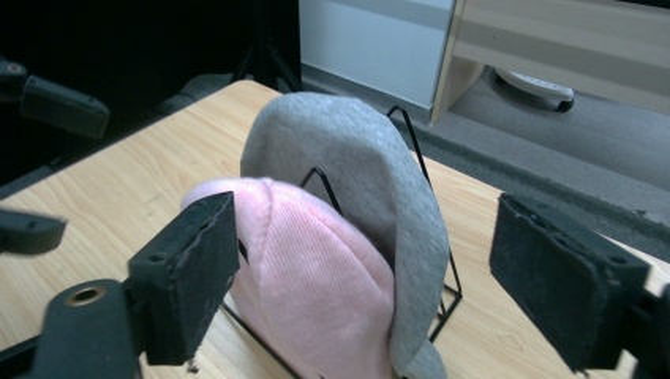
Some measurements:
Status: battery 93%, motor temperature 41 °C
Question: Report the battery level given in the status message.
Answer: 93%

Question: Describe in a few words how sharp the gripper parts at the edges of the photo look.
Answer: Slightly blurred

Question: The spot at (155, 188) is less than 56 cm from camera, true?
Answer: Yes.

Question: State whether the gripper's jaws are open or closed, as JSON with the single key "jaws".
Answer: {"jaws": "open"}

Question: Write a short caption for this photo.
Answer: Two knit hats on a wire rack

